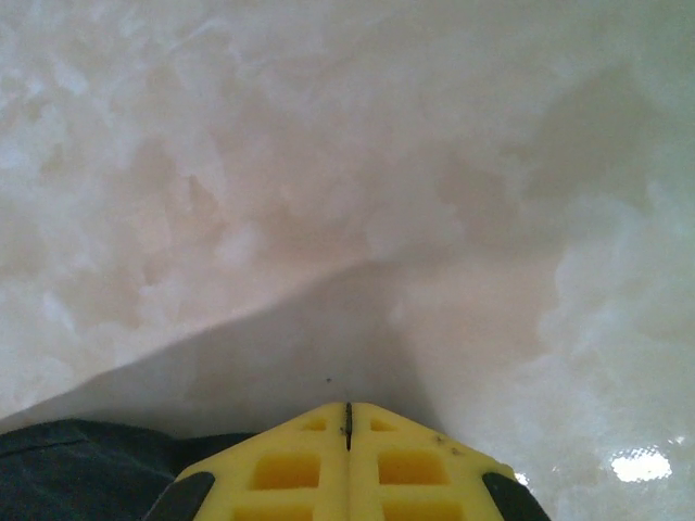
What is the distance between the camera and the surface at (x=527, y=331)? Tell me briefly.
4.8 inches or so.

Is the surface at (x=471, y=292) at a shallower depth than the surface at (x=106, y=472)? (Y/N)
Y

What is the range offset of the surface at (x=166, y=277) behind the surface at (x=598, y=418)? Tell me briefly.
0.9 inches, approximately.

